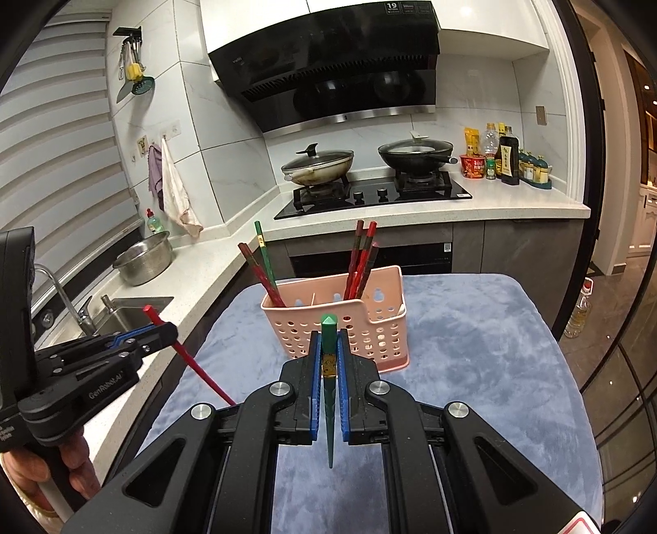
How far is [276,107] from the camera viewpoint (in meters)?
1.011

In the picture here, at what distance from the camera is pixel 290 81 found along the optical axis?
853mm

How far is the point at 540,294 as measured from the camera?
2.735 feet

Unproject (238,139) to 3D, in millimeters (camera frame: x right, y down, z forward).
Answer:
(-420, -627, 997)

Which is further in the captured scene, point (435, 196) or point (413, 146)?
point (413, 146)

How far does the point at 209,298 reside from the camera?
2.028ft

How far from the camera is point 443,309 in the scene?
44.1 centimetres

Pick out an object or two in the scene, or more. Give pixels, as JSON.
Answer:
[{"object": "red chopstick", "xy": [197, 367]}, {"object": "green chopstick", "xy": [329, 382]}]

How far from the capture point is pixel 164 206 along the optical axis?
0.844 metres

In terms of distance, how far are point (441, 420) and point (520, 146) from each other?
1.586 m

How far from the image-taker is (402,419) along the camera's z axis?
0.062 meters

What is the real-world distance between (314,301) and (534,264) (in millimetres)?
926

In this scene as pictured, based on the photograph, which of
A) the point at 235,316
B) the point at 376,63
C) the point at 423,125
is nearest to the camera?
the point at 235,316

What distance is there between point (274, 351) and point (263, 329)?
0.244 feet

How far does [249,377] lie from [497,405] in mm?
396

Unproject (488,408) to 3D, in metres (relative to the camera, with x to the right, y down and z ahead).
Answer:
(0.208, 0.174, 0.254)

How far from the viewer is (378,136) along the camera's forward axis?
1153mm

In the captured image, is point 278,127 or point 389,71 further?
point 278,127
